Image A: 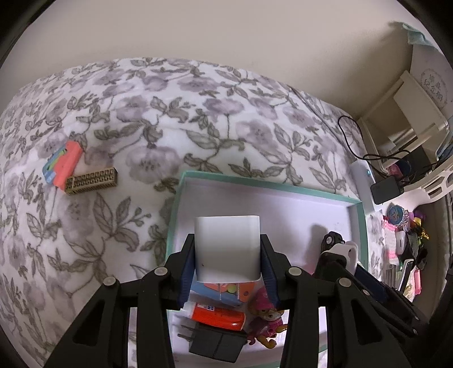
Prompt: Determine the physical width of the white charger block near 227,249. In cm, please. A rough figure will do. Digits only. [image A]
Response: 4

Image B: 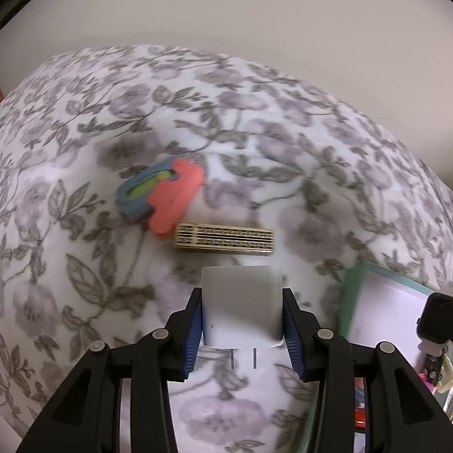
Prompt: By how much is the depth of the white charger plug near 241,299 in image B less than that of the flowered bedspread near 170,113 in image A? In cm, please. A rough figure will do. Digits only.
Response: 14

